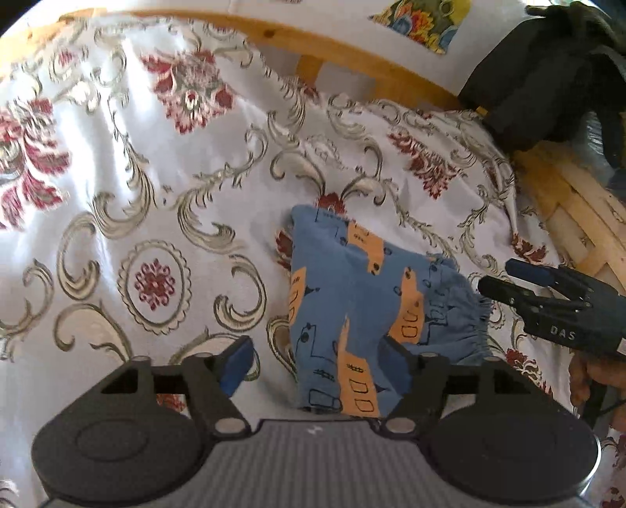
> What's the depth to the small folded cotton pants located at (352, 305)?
Approx. 22.5 cm.
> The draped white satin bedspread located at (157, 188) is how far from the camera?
Approx. 25.5 cm.
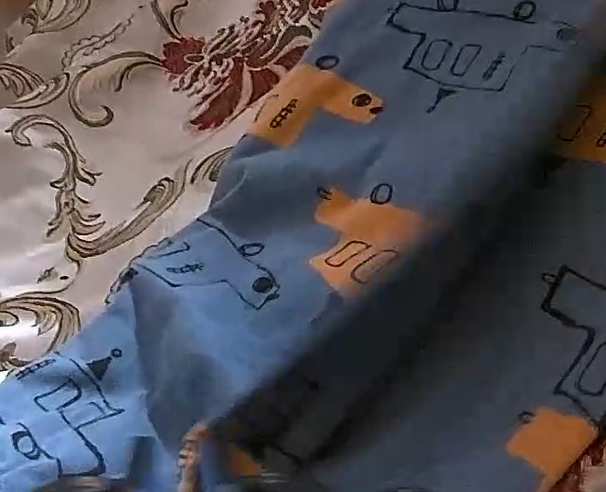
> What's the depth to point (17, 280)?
Approx. 35.4 cm.
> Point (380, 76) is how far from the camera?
Approx. 26.0 cm.
